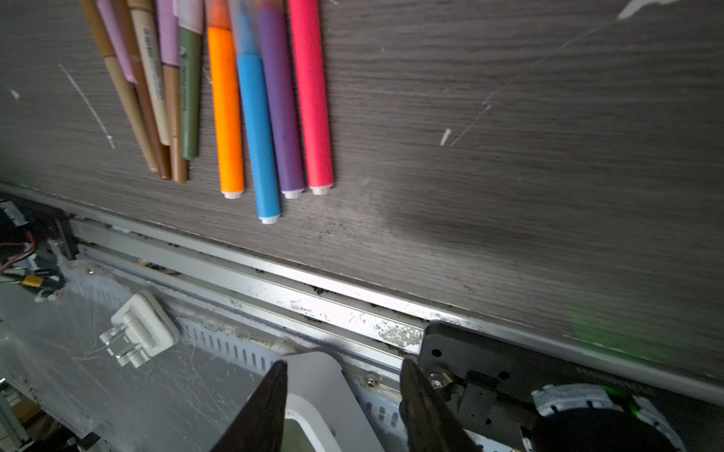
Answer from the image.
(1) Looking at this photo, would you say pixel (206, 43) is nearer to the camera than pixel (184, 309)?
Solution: yes
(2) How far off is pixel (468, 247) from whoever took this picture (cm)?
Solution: about 14.7 centimetres
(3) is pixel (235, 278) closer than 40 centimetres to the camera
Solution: yes
